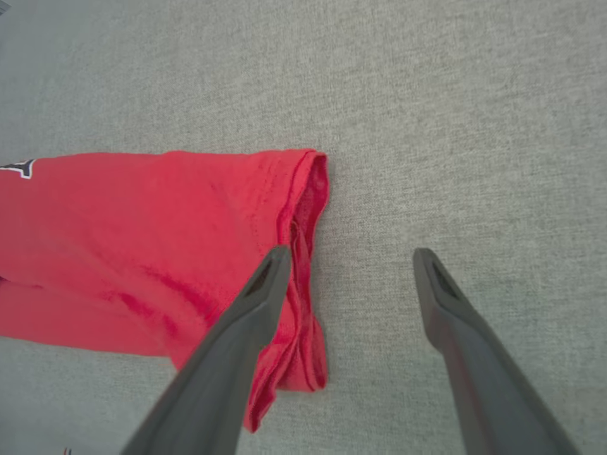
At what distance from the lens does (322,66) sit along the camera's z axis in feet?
0.510

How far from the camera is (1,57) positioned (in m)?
0.342

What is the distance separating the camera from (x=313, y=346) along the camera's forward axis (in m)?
0.146

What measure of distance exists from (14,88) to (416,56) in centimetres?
37.4

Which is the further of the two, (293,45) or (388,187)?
(293,45)

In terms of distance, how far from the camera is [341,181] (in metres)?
0.146

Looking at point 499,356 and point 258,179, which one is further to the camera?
point 258,179

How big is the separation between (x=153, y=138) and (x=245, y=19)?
0.299ft

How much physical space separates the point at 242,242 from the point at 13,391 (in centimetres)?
30.4

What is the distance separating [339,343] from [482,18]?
0.159 meters

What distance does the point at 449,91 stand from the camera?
0.416 feet

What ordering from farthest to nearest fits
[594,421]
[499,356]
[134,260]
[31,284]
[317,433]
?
1. [31,284]
2. [134,260]
3. [317,433]
4. [594,421]
5. [499,356]

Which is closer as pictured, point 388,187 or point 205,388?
point 205,388

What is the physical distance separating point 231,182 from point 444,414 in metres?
0.140

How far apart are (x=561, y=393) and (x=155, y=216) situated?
205mm

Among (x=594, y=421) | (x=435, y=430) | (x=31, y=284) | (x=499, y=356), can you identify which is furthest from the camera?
(x=31, y=284)

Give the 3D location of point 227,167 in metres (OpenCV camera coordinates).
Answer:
(-0.036, -0.029, 0.155)

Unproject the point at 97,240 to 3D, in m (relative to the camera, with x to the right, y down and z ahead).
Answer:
(-0.126, 0.008, 0.203)

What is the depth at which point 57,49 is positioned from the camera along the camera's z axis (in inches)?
11.06

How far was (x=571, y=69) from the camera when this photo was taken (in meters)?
0.107

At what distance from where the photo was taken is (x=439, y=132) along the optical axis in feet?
0.417

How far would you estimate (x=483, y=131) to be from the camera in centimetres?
12.0

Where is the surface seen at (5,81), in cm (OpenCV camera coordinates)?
(-29.7, -14.6, 32.5)
